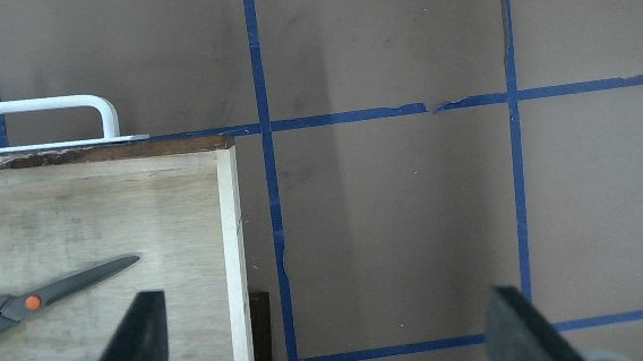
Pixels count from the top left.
the handle @ 73,101 alignment move from the gripper's centerline	Left: 0.153 meters and up: 0.044 meters.
jaw tips to the handle @ 73,101 forward along the gripper's axis	0.195 meters.
